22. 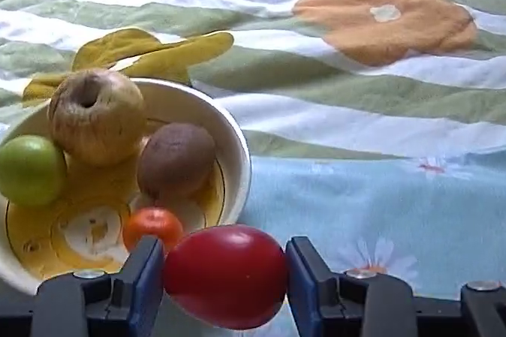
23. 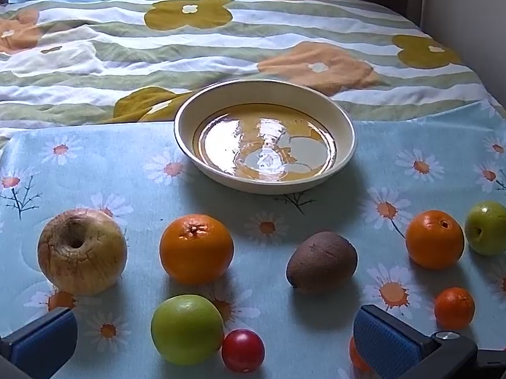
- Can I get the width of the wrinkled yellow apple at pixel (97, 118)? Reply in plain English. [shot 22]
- It's about 7.4 cm across.
